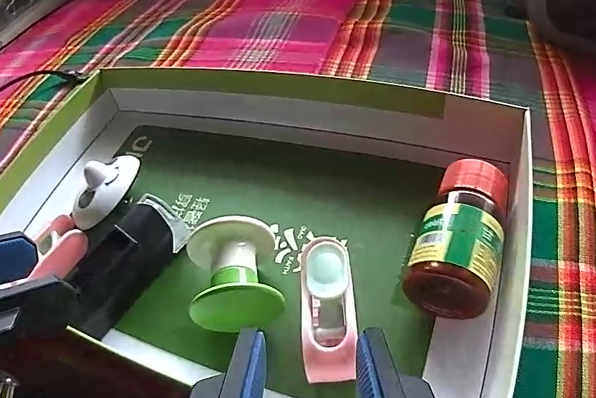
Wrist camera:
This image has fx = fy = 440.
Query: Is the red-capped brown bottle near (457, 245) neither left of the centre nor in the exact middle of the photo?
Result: yes
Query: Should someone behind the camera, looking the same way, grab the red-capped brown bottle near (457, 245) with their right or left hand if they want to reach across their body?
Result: left
